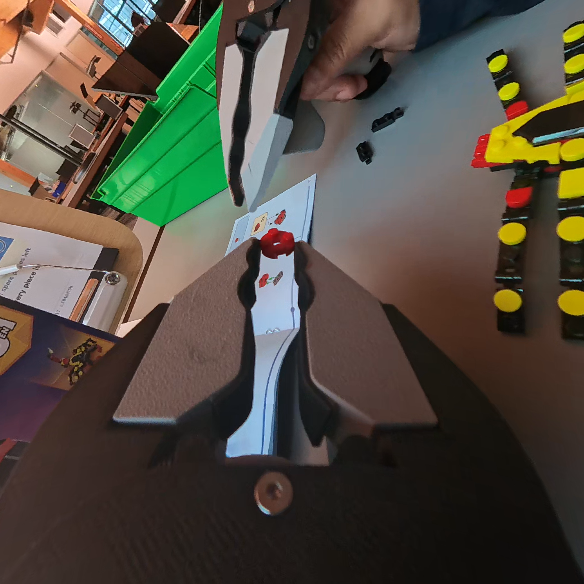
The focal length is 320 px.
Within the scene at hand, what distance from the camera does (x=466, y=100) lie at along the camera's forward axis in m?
0.18

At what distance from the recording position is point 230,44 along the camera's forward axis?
19.2cm

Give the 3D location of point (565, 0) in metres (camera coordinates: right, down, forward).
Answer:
(0.141, -0.152, 0.161)

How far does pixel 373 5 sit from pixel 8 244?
0.33 metres

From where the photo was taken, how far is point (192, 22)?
8.918ft

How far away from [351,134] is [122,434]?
0.25 meters

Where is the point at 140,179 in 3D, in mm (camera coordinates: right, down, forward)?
(-187, -139, 369)

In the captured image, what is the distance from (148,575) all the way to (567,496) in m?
0.11

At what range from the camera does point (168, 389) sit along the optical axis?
0.230 feet

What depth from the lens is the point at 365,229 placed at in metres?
0.19

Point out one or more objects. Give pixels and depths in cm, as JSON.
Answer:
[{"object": "open instruction booklet", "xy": [274, 336], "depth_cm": 20.2}, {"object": "green bin", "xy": [170, 140], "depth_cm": 30.0}]

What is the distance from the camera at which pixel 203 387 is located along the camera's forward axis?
0.07m

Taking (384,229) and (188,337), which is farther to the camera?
(384,229)

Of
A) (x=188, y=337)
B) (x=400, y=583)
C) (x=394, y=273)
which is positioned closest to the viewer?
(x=400, y=583)

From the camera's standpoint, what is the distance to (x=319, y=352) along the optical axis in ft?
0.26

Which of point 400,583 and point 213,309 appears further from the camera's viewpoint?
point 213,309

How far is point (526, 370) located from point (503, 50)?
0.17 meters

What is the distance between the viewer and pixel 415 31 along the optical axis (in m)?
0.19
